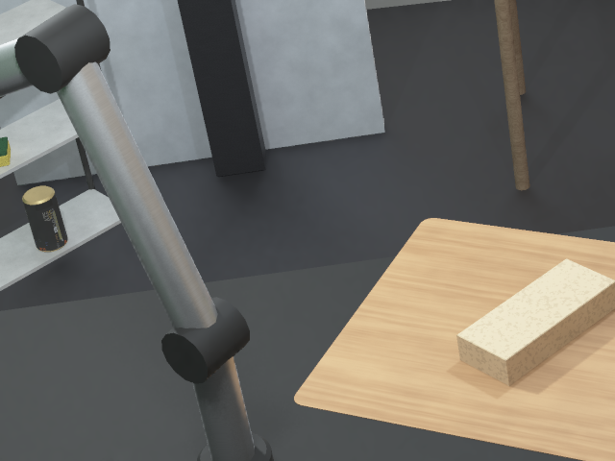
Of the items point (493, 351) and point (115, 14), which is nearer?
point (493, 351)

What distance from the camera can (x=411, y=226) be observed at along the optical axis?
11.338ft

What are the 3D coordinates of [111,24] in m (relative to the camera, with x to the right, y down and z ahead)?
(-0.399, -0.421, 3.621)

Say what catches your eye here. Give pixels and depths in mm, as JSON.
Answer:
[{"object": "box", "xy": [536, 322], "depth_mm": 1748}]

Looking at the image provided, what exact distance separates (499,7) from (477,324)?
1.613 metres

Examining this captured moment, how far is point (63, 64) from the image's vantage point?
145.1 centimetres

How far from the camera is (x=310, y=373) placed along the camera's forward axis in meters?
1.793

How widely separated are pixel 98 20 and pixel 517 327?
0.539 meters

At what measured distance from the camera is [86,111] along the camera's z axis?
1.482 metres

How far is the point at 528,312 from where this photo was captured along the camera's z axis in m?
1.763

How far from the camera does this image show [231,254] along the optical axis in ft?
11.398

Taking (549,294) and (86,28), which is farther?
(549,294)

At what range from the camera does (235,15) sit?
139.92 inches

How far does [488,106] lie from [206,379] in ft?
7.598

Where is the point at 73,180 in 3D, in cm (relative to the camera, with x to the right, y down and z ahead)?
(-50.4, -10.9, 381.8)

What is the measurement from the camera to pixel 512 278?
1872 mm

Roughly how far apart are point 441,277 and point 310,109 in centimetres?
186.9

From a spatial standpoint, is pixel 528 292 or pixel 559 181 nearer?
pixel 528 292
